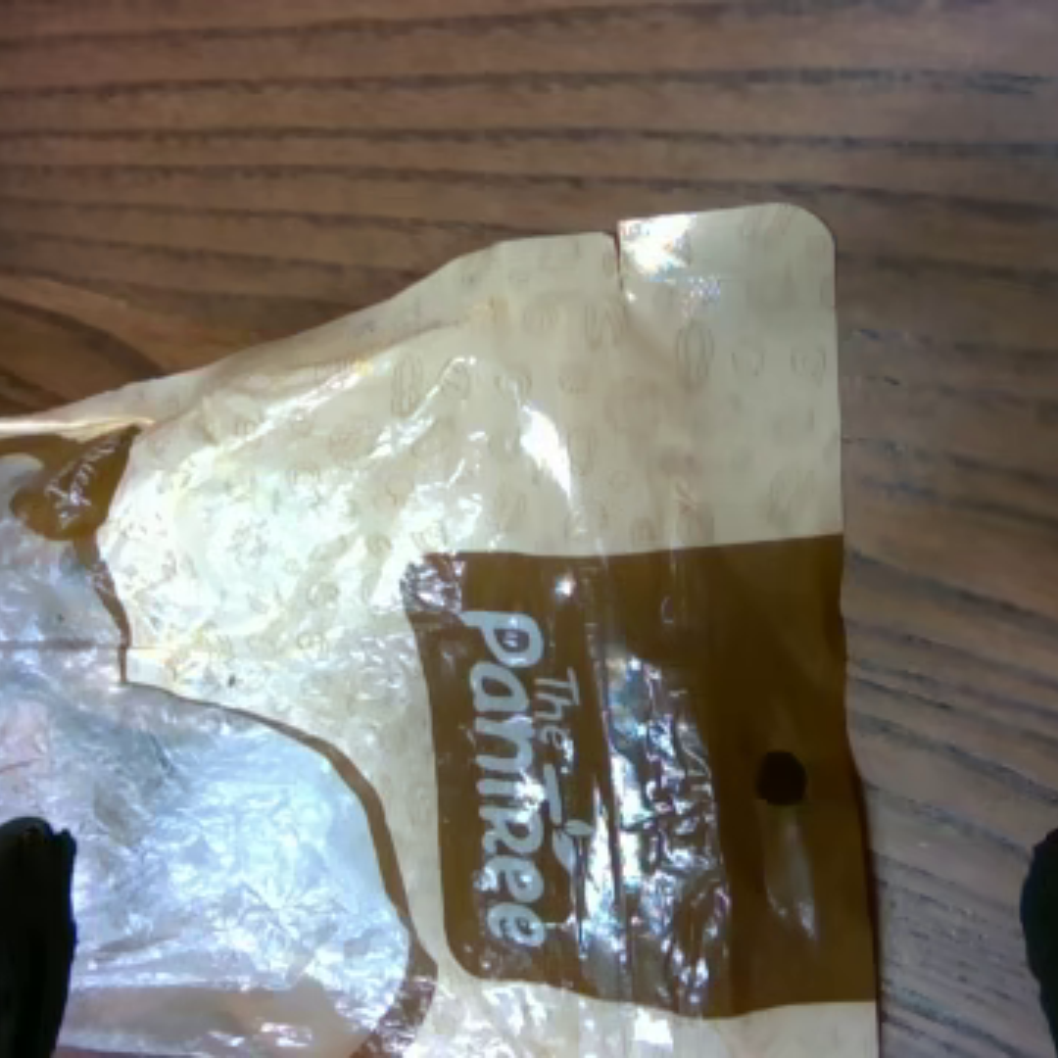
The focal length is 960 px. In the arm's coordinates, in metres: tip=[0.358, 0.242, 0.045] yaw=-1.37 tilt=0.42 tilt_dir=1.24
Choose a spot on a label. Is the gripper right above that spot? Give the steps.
Label: at (648, 794)
Going straight down, the gripper lands at: (677, 715)
Offset right in the image ≈ -0.003 m
Offset up in the image ≈ -0.012 m
Image right, in the arm's axes = (cos(yaw), sin(yaw)) = (cos(-1.37), sin(-1.37)) = (0.199, -0.980)
Image up, in the arm's axes = (-sin(yaw), cos(yaw)) = (0.980, 0.199)
Move = offset right × image right + offset up × image up = -0.003 × (0.199, -0.980) + (-0.012) × (0.980, 0.199) = (-0.012, 0.001) m
Goal = tip + move = (0.358, 0.242) + (-0.012, 0.001) = (0.346, 0.243) m
Length of the move = √((-0.012)² + 0.001²) = 0.012 m
Lined up (within 0.02 m)? 0.012 < 0.02, so yes
